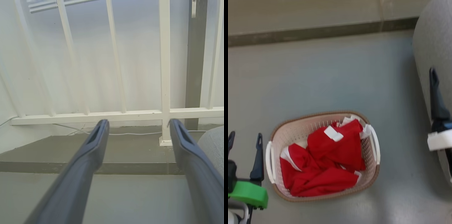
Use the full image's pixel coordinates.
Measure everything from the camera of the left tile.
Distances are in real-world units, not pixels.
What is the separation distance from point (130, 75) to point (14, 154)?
812 millimetres

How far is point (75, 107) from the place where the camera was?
1098 millimetres

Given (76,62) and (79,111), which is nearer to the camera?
(76,62)

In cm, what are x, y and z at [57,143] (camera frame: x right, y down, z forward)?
(-32.1, 19.0, 96.8)

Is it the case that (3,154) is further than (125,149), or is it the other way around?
(3,154)

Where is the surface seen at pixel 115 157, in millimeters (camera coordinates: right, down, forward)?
(18, 223, 755)

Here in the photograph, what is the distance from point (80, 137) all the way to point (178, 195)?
2.102 feet

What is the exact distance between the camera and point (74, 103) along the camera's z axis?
3.568ft

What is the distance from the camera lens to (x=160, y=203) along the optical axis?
56.8cm

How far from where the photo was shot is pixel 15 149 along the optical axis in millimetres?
980

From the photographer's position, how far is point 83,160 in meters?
0.080

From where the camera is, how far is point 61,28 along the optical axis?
88.2 centimetres

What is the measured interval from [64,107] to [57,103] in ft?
0.180

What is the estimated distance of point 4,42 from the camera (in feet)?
2.671

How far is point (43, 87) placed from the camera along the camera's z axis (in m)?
0.801

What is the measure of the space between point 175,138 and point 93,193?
0.682 meters

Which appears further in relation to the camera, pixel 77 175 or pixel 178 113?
pixel 178 113
